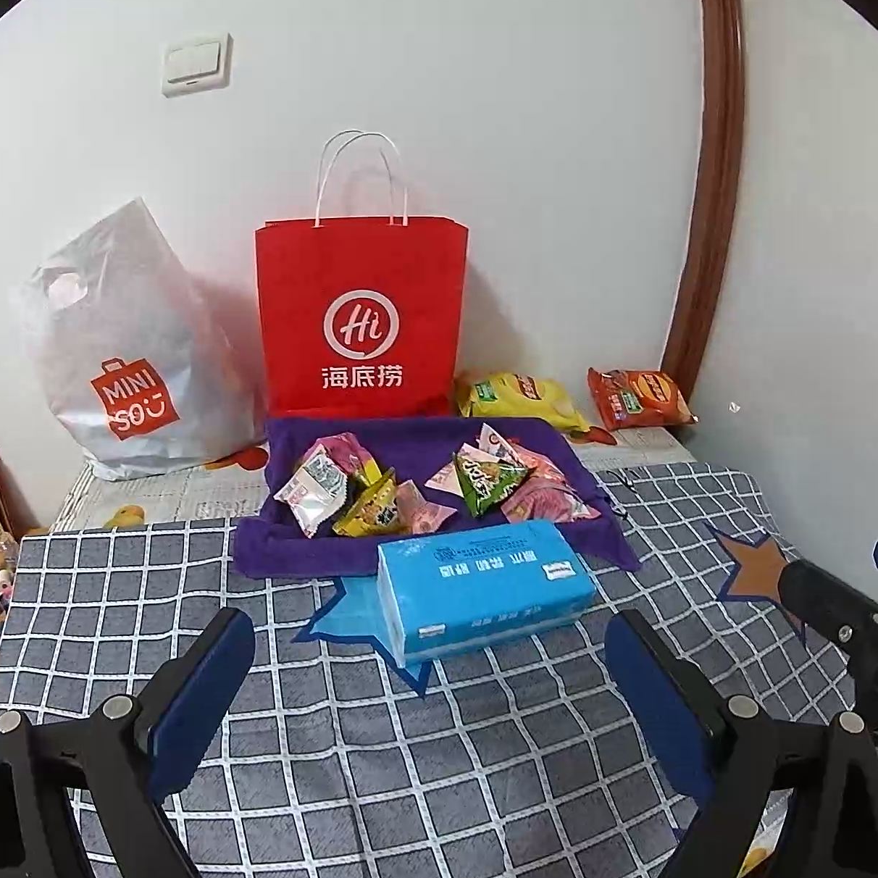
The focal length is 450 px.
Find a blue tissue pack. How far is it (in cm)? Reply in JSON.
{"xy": [482, 584], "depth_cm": 31.9}
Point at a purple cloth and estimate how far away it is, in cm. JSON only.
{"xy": [287, 558], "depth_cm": 36.3}
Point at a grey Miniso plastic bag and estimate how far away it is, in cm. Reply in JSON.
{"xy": [118, 347], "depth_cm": 36.1}
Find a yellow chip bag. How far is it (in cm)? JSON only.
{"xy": [524, 398], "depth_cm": 60.4}
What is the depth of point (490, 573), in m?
0.327
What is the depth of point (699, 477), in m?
0.551
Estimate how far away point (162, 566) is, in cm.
36.6
